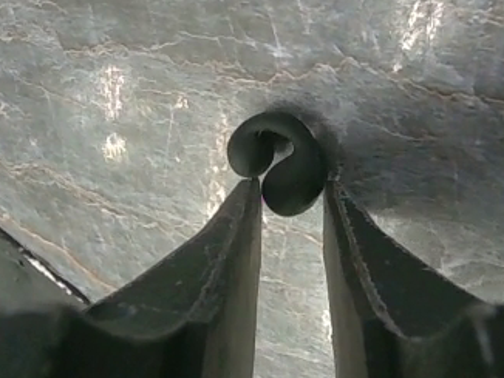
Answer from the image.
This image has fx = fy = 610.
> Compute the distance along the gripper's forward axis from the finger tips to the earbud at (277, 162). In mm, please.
It's 10 mm.
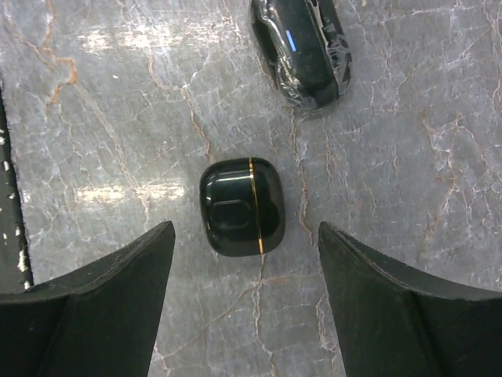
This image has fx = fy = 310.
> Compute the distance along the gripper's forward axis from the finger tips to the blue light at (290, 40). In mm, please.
It's 62 mm.
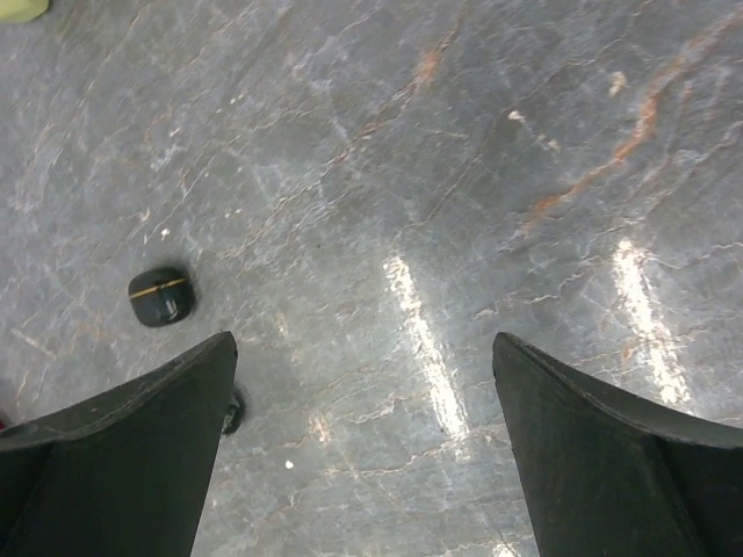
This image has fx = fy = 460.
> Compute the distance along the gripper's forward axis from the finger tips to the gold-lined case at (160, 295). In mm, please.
It's 129 mm.
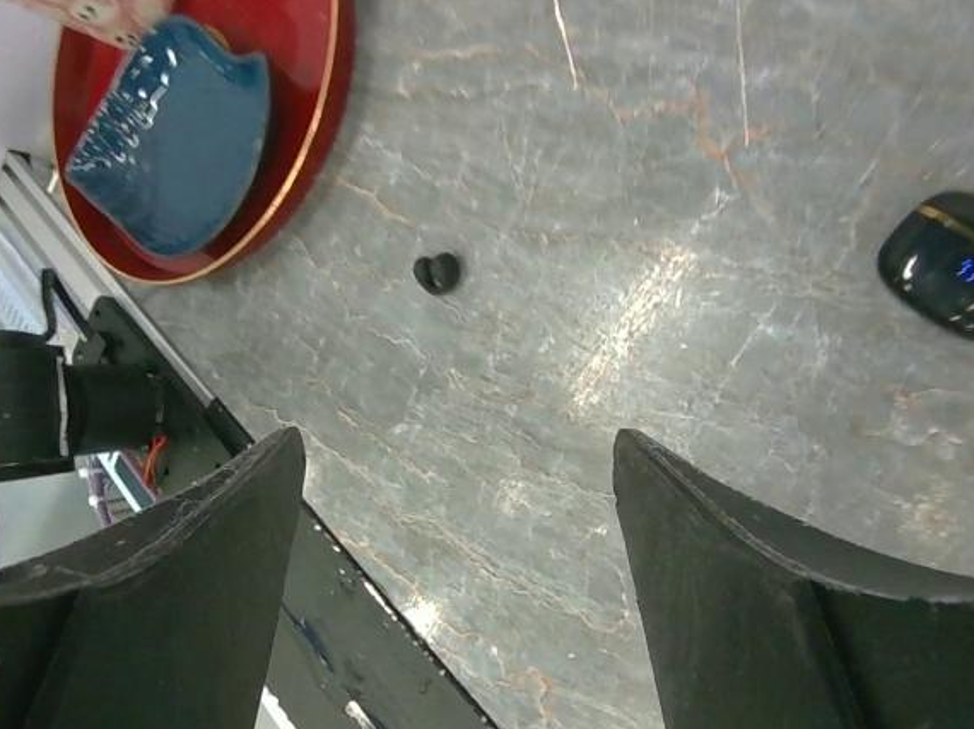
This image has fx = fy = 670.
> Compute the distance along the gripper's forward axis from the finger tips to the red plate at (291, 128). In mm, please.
It's 300 mm.
